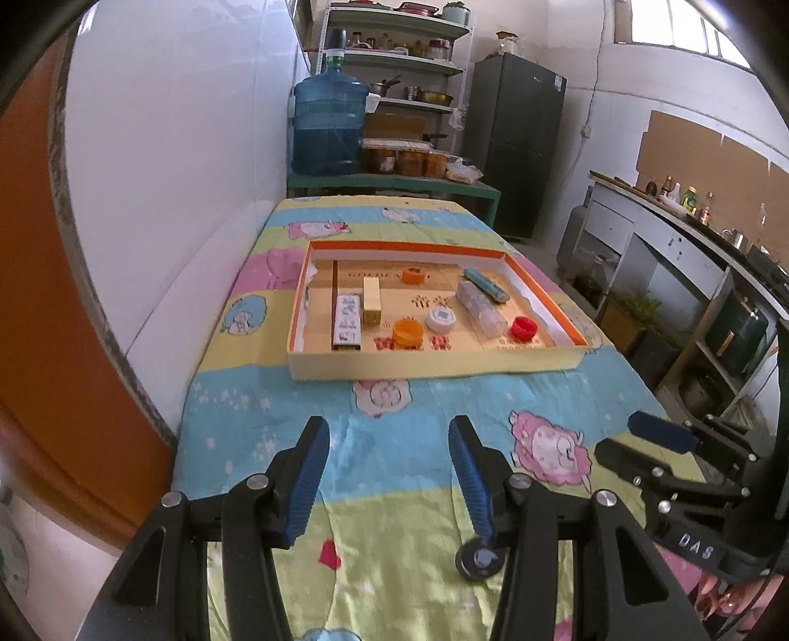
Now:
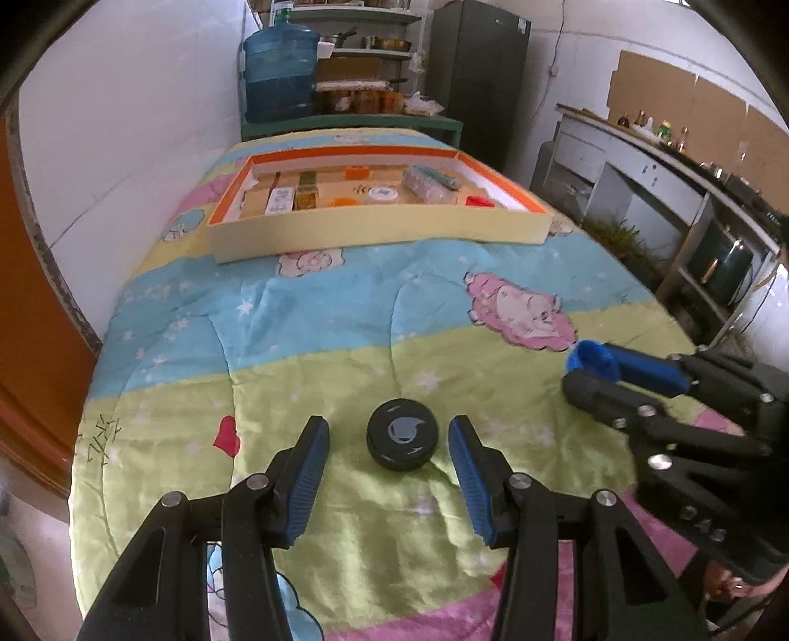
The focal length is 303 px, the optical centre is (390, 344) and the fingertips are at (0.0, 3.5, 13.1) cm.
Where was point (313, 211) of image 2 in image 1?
[384, 348]
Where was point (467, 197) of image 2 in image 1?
[515, 318]
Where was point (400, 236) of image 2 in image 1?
[458, 370]
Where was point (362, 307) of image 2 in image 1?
[431, 452]
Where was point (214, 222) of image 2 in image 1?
[292, 347]
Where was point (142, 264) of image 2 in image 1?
[208, 351]
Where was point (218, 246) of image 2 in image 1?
[295, 368]
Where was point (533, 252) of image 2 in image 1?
[566, 380]
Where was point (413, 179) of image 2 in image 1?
[467, 297]
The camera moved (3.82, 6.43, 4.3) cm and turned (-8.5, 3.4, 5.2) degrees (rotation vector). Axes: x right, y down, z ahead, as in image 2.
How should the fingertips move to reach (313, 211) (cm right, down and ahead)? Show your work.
In image 1: (384, 348)
Lens distortion: too large to triangulate
Estimated depth ≈ 19.1 cm
Right of the camera ≈ -5.3 cm
Down from the camera ≈ -9.2 cm
From the fingertips = (right, down, depth) - fingertips = (-5.3, -9.2, 19.1) - (0.0, 3.5, 13.1) = (-5.3, -12.7, 6.0) cm
If I closed now, would that point be between the fingertips? no
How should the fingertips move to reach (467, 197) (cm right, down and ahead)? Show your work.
In image 1: (515, 318)
Lens distortion: too large to triangulate
Estimated depth ≈ 28.5 cm
Right of the camera ≈ 8.1 cm
Down from the camera ≈ -15.4 cm
From the fingertips = (right, down, depth) - fingertips = (8.1, -15.4, 28.5) - (0.0, 3.5, 13.1) = (8.1, -18.9, 15.4) cm
If I closed now, would that point be between the fingertips? no
